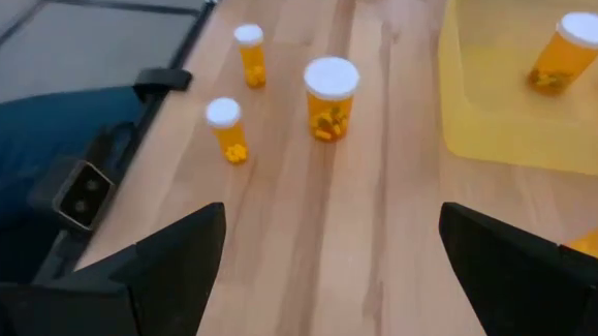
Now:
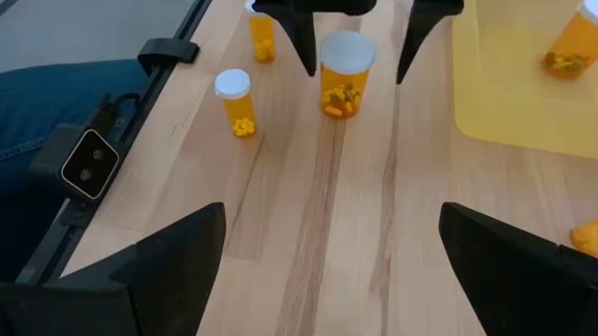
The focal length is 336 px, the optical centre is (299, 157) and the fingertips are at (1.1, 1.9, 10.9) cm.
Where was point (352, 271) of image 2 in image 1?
[345, 294]
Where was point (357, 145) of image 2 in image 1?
[347, 167]
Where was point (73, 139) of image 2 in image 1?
[68, 171]
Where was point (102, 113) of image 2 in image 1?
[98, 143]
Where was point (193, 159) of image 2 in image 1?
[186, 187]
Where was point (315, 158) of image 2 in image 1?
[306, 181]
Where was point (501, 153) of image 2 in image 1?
[489, 170]
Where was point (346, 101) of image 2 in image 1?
[334, 124]
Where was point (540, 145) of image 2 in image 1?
[529, 161]
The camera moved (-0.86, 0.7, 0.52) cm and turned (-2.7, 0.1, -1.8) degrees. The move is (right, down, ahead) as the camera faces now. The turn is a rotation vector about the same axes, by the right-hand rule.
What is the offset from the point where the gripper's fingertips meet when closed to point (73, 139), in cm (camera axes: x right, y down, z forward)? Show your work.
Same point in image 1: (68, 171)
Lens distortion: small
With the camera's turn undone = (68, 171) rotated by (2.7, -0.1, 1.8) degrees = (67, 148)
Disparity in y = 148 - 139 = 9 px, too small to triangulate
Depth ~ 23.6 cm
Right of the camera ~ -16.1 cm
Down from the camera ~ -1.3 cm
From the fingertips = (right, down, depth) - fingertips = (-16.1, -1.3, 23.6) - (1.1, 1.9, 10.9) = (-17.2, -3.2, 12.7) cm
Is that point where the fingertips would close? no
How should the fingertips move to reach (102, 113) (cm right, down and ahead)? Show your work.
Same point in image 1: (98, 143)
Lens distortion: small
With the camera's turn undone = (98, 143) rotated by (2.7, -0.1, 1.8) degrees = (97, 121)
Disparity in y = 121 - 113 = 8 px, too small to triangulate
Depth ~ 26.8 cm
Right of the camera ~ -15.9 cm
Down from the camera ~ -3.6 cm
From the fingertips = (right, down, depth) - fingertips = (-15.9, -3.6, 26.8) - (1.1, 1.9, 10.9) = (-17.0, -5.5, 15.9) cm
Is that point where the fingertips would close? no
